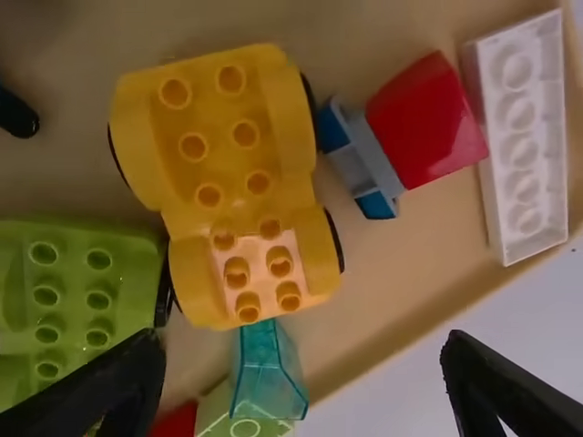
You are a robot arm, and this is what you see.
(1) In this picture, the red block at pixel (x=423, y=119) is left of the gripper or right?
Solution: right
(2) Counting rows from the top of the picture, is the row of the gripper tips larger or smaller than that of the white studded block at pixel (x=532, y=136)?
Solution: larger
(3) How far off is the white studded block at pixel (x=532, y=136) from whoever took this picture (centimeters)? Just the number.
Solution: 13.5
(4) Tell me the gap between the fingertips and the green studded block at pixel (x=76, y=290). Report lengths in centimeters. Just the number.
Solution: 8.2
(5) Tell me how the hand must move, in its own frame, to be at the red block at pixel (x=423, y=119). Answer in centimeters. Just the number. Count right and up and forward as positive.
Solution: (4.0, 5.2, 4.8)
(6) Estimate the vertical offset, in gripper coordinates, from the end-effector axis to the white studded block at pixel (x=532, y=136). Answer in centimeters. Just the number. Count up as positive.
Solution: 4.3
